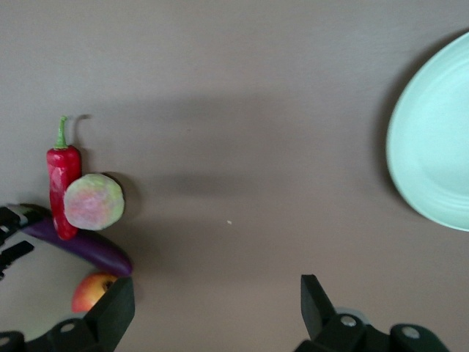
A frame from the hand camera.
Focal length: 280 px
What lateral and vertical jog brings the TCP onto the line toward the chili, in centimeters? 22 cm left, 6 cm up
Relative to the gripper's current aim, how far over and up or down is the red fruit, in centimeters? 20 cm left, 14 cm down
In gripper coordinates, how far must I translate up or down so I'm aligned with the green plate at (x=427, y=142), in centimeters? 8 cm up
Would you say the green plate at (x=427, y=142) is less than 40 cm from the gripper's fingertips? yes
